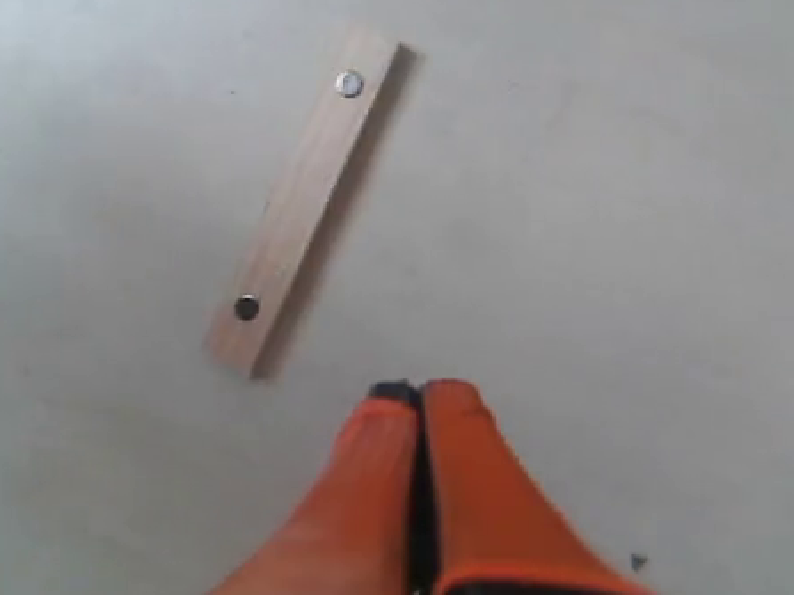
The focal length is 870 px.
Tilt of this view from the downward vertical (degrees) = 15°
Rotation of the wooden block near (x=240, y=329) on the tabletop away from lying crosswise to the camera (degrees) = 65°
